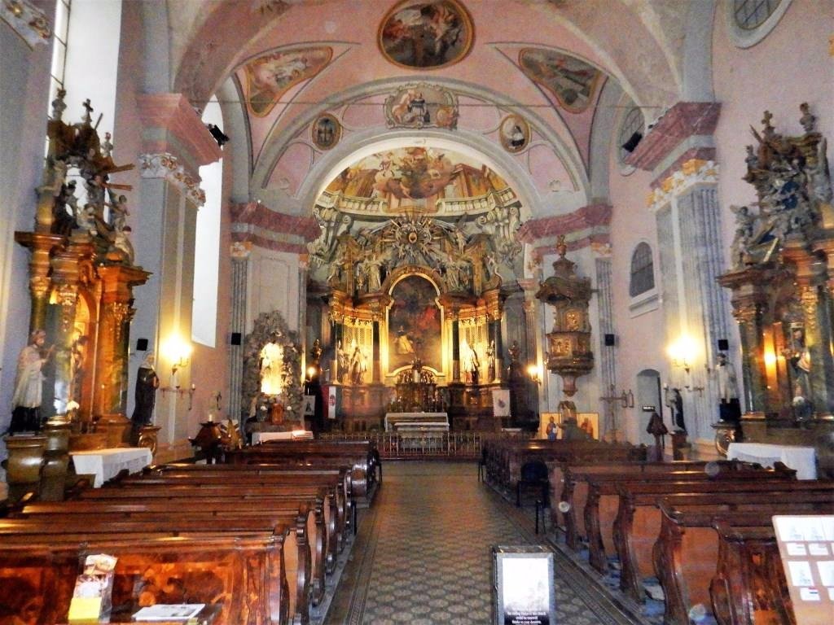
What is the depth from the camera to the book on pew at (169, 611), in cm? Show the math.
Opposite edges: (134, 613), (201, 613)
Actual size parallel to the image plane ≈ 28.2 cm
Apparent size = 201 − 134 = 67 px
Focal length ≈ 620 px
Depth = focal length × actual size / apparent size = 620 × 28.2 / 67 = 261.0 cm
